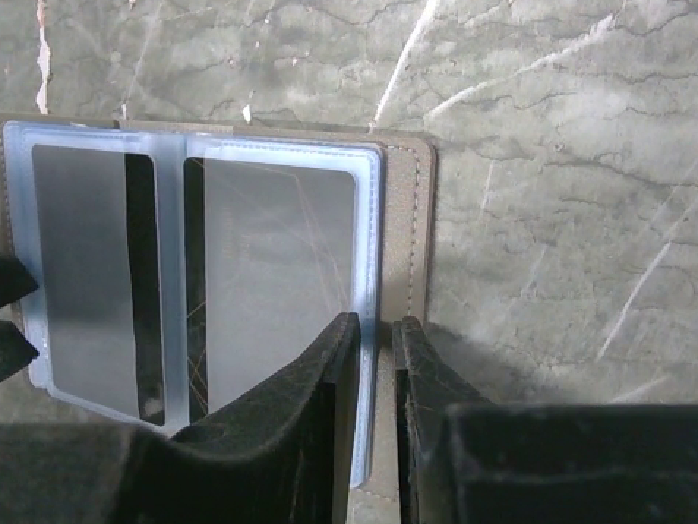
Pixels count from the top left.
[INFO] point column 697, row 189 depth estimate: 11.6 centimeters
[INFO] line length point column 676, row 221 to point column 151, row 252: 14.5 centimeters
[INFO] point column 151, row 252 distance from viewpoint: 18.1 centimeters
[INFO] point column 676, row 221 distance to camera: 11.9 centimeters
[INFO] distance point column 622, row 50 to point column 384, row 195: 6.4 centimeters
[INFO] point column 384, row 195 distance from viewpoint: 14.8 centimeters
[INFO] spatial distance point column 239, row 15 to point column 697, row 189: 12.5 centimeters
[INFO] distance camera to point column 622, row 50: 11.8 centimeters
